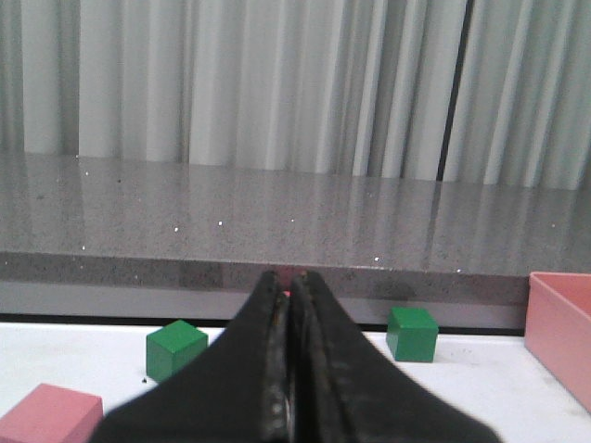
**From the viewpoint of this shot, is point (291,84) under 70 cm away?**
No.

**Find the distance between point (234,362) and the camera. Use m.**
That's 0.075 m.

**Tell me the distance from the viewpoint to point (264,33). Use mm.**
Close to 1119 mm.

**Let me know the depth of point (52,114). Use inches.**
Somewhere near 43.7 in.

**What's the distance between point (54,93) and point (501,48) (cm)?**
About 112.3 cm.

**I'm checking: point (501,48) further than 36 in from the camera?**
Yes.

